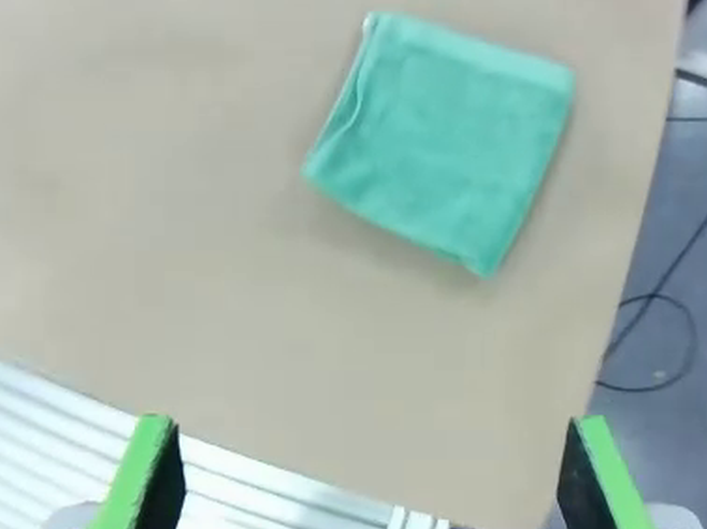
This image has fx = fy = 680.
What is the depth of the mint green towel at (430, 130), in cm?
54.2
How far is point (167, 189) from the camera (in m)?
0.57
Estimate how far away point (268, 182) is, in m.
0.56
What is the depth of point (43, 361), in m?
0.56
